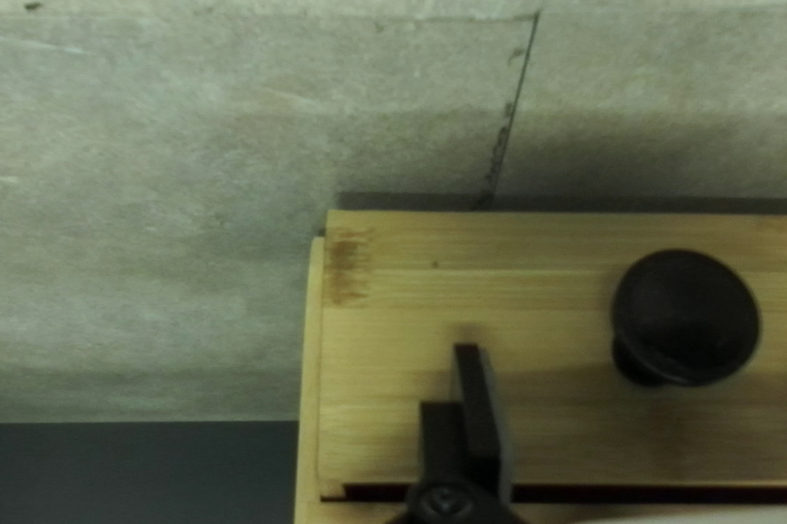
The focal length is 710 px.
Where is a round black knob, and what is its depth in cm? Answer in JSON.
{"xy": [688, 317], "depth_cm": 16.0}
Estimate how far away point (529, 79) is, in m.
0.150
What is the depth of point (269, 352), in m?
0.310
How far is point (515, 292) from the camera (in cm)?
17.1
